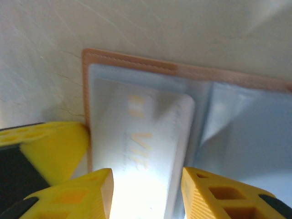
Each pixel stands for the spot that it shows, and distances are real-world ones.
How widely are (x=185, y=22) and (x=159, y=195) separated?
10.5cm

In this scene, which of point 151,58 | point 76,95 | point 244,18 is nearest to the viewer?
point 244,18

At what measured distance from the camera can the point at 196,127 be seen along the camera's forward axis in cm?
9.3

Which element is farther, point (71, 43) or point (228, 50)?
point (71, 43)

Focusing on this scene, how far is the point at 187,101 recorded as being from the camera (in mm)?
89

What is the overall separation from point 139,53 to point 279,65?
0.198 ft

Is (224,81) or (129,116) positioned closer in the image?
(224,81)

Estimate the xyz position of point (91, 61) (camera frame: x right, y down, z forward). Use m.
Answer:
(-0.031, -0.028, 0.105)

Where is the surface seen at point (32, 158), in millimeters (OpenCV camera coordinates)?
(-57, 25, 91)

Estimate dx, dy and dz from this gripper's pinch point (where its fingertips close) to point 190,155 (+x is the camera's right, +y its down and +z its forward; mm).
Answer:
(25, -10, 7)

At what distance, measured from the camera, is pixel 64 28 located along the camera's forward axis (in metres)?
0.105

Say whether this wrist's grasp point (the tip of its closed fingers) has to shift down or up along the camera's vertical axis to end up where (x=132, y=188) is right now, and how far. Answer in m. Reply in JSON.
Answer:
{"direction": "down", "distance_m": 0.021}

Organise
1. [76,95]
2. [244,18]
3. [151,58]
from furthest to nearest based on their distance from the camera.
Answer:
[76,95], [151,58], [244,18]

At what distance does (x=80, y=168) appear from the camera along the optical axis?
0.495ft

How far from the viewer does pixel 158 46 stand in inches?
3.38

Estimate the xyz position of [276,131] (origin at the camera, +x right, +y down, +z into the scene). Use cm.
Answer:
(5.7, 0.9, 7.7)

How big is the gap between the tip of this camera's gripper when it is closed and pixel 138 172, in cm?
2.8

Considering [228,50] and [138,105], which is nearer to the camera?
[228,50]

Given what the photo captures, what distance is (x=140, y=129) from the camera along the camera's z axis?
10.7cm

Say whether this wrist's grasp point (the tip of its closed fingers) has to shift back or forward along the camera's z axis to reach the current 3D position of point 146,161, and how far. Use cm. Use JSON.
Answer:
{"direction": "forward", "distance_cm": 2.0}

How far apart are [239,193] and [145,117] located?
5.7 centimetres

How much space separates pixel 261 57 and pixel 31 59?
0.140 m

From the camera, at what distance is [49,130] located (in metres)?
0.113

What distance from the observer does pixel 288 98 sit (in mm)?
71

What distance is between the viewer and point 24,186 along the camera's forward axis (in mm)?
91

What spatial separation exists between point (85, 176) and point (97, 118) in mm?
45

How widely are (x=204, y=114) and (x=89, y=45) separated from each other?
74 millimetres
